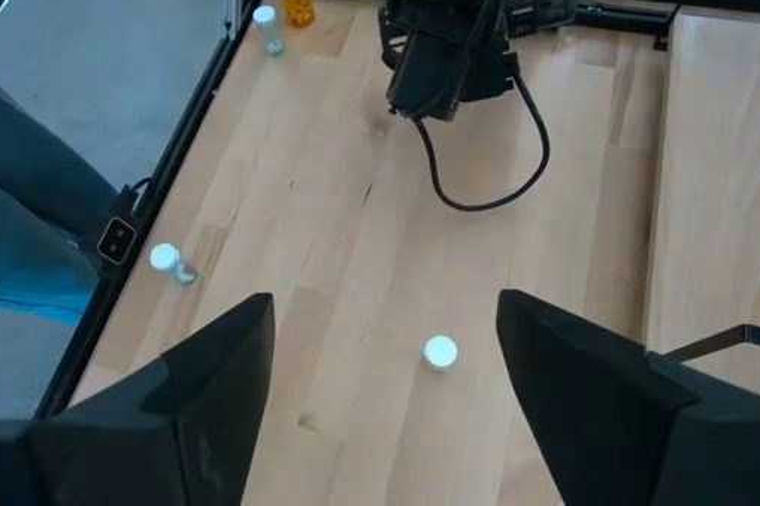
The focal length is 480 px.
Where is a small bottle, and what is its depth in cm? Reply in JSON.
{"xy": [263, 15], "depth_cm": 59.0}
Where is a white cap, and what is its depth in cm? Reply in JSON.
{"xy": [439, 351], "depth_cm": 40.6}
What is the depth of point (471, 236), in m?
0.507
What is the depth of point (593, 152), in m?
0.525
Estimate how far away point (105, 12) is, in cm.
187.6
